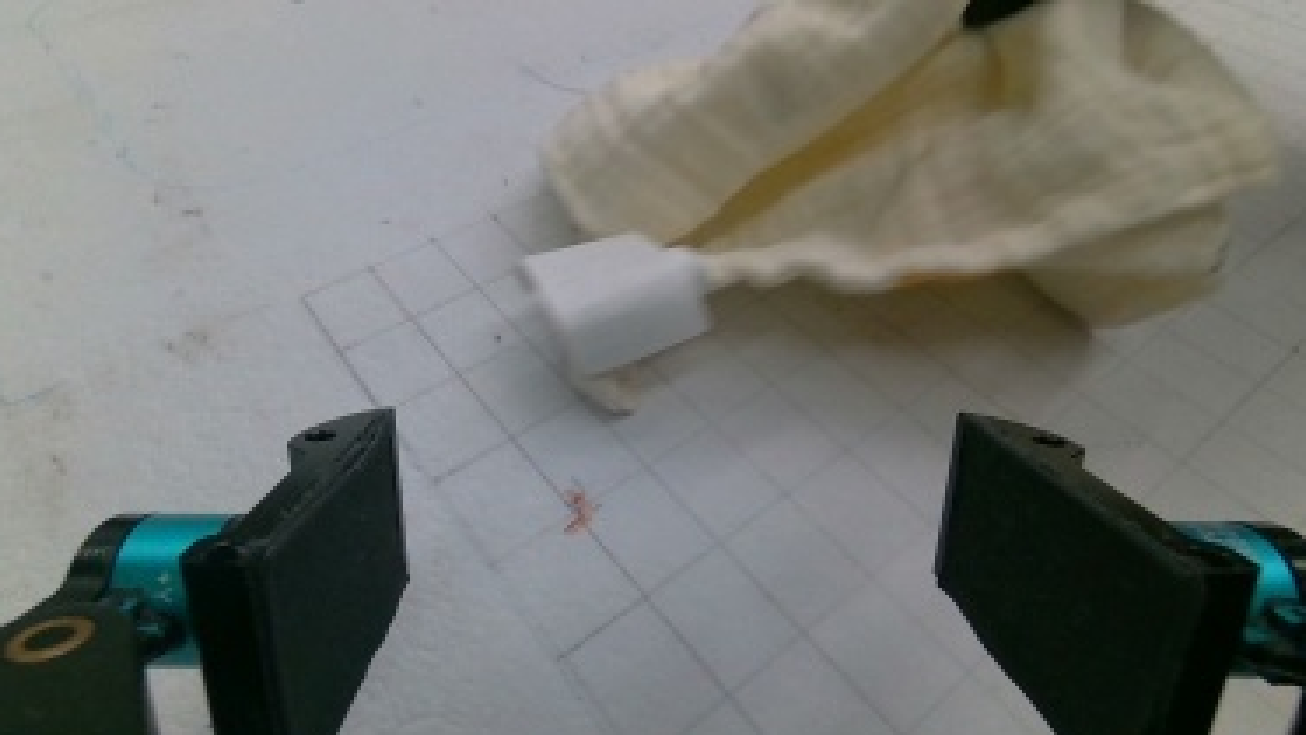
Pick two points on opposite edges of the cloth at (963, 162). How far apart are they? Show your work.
Real size: about 16.9 cm
Edges: (544, 162), (1272, 162)
Size in pixels = 1272 - 544 = 728 px
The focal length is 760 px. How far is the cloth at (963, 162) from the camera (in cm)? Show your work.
Distance = focal length * real size / size in pixels = 760 * 16.9 / 728 = 17.6 cm
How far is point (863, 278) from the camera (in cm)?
17.7
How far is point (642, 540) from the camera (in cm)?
15.7
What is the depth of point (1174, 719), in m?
0.064
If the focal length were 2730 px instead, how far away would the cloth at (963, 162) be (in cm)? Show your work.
Distance = focal length * real size / size in pixels = 2730 * 16.9 / 728 = 63.4 cm
